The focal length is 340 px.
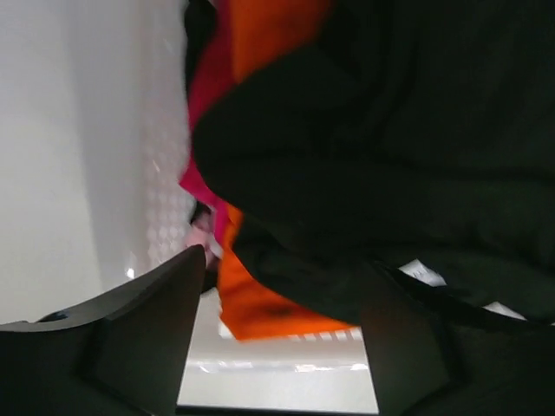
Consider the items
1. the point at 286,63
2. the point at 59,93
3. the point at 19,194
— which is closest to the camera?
the point at 286,63

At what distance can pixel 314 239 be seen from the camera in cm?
15.1

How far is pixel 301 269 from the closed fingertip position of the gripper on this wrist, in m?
0.022

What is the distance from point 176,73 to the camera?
0.627 feet

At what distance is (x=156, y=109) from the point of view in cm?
20.2

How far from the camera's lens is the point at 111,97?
0.636ft

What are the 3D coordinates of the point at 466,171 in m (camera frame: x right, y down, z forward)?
(0.078, -0.018, 0.141)

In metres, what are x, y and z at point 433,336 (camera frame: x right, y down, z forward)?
(0.034, 0.027, 0.074)

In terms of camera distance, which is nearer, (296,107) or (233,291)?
(296,107)

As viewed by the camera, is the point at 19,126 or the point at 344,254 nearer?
the point at 344,254

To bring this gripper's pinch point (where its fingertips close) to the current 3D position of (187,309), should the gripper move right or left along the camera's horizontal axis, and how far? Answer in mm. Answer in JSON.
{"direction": "left", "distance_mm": 34}

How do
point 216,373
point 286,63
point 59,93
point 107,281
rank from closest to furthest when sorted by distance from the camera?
point 286,63, point 59,93, point 107,281, point 216,373

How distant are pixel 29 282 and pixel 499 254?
32.6 cm

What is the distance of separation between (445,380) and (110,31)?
0.206m

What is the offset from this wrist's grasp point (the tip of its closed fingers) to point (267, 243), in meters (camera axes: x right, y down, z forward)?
(-0.004, -0.002, 0.015)

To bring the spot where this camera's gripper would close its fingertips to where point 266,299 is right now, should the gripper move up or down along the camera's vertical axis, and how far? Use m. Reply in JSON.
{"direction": "down", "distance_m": 0.032}

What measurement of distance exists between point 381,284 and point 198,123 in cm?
9.4

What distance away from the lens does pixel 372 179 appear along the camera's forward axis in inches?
5.56

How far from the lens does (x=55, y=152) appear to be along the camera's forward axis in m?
0.209

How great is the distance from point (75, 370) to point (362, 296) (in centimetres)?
10.4

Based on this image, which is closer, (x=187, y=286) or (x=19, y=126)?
(x=187, y=286)

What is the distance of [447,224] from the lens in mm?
152

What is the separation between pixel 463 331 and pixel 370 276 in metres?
0.062

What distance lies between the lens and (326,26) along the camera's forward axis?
124mm

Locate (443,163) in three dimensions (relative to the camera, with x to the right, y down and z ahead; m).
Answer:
(0.068, -0.021, 0.141)

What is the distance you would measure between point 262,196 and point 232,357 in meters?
0.291

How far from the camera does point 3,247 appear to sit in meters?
0.247
